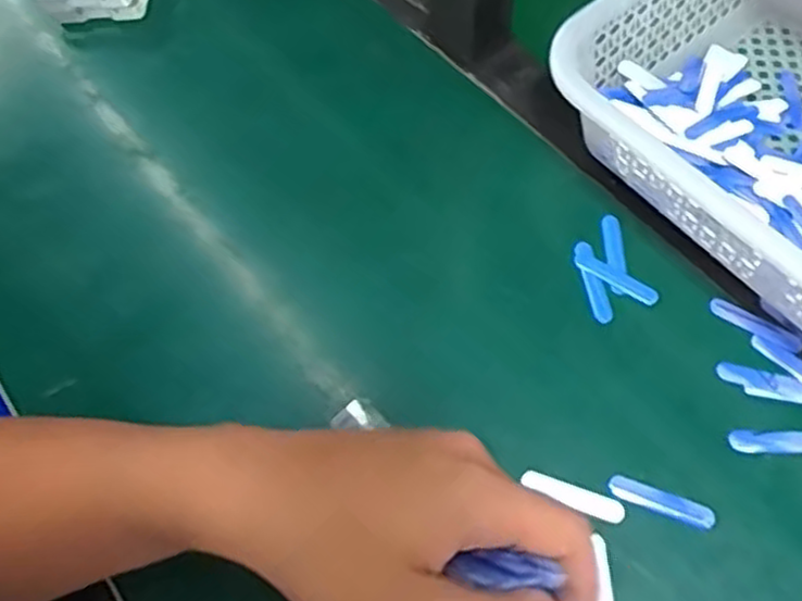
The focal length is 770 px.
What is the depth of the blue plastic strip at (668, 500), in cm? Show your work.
Edge pixels: (608, 483), (716, 523)
Real span ≈ 5.7 cm
Span in the image = √((716 - 608)² + (523 - 483)²) = 115 px
Distance = focal length · real span / span in the image = 770 · 5.7 / 115 = 38.2 cm
